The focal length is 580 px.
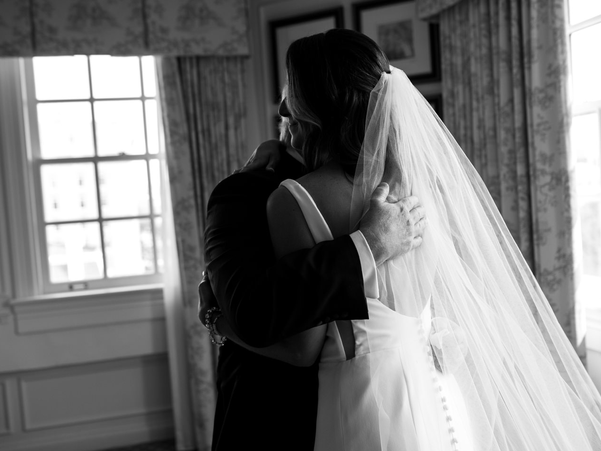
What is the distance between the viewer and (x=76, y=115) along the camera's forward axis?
379 cm

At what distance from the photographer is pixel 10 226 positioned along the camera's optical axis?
3.59 meters

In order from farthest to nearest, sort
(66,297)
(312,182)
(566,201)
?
(66,297) → (566,201) → (312,182)

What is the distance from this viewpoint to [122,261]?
3.85 meters

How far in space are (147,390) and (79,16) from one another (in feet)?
7.71

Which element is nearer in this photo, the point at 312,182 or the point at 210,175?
the point at 312,182

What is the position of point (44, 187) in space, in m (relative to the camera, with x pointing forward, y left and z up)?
(3.76, 1.64, 0.25)

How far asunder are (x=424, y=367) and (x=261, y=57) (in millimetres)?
3024

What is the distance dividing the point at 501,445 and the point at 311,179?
67 centimetres

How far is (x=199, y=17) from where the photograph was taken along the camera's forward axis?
3553 mm

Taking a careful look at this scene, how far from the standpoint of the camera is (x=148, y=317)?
3732mm

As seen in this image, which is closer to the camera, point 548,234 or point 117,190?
point 548,234

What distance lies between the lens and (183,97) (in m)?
3.63

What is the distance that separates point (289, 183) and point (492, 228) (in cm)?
55

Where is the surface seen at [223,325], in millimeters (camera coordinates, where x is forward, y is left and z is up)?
(1265, 167, -218)

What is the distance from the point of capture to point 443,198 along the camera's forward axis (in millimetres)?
1285

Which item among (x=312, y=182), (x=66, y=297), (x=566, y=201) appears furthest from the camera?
(x=66, y=297)

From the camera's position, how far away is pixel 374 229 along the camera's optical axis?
106 cm

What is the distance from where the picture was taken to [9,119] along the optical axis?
3565 mm

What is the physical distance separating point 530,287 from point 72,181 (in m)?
3.19

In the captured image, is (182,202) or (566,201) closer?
(566,201)

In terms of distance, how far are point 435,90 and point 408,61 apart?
24cm

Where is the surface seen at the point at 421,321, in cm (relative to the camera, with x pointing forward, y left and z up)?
(119, -25, -20)
